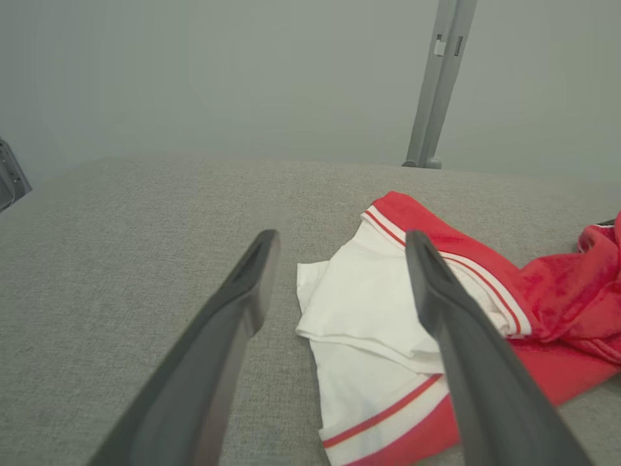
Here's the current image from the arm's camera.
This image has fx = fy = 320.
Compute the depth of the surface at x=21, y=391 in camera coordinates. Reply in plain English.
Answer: From the lens, the surface at x=21, y=391 is about 186 millimeters away.
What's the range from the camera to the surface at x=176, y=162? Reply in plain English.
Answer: Seen from the camera, the surface at x=176, y=162 lies at a depth of 417 millimeters.
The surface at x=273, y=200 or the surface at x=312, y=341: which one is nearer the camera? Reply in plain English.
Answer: Between the surface at x=273, y=200 and the surface at x=312, y=341, the one that comes first in depth is the surface at x=312, y=341.
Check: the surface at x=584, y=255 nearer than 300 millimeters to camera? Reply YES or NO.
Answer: YES
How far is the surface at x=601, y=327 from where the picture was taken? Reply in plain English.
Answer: The camera is separated from the surface at x=601, y=327 by 179 millimeters.
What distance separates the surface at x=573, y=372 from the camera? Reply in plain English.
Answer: The surface at x=573, y=372 appears at a camera distance of 173 millimeters.
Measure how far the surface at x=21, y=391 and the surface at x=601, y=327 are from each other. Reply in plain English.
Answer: Taking depth into account, the surface at x=21, y=391 and the surface at x=601, y=327 are 347 millimeters apart.
